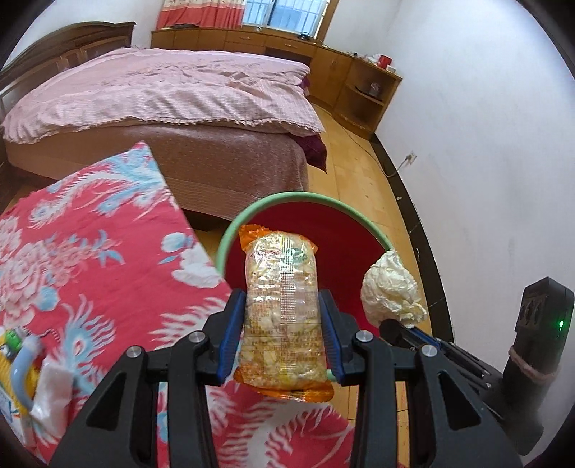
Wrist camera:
Between point x=302, y=314 and point x=437, y=325, what's closest to the camera? Reply in plain English. It looks like point x=302, y=314 is nearer.
How far is point x=172, y=180 from where the picture was taken? No need to be exact. Reply in plain English. It's roughly 626 millimetres from the lens.
dist point x=172, y=180 to point x=302, y=314? No need to be exact. Reply in plain English. My estimate is 674 millimetres.
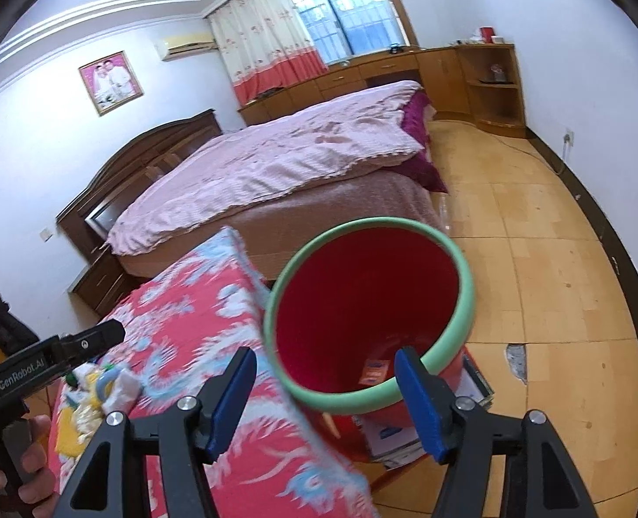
Between point x=449, y=98 and point x=97, y=280, what's closest to the camera? Reply in plain English. It looks like point x=97, y=280 is nearer.
How far is point x=306, y=493 from where the picture was taken? No need to be exact. Reply in plain English. It's roughly 120 millimetres from the lens.
dist point x=509, y=183 to point x=382, y=281? No need to be exact. Reply in plain English. My estimate is 1331 millimetres.
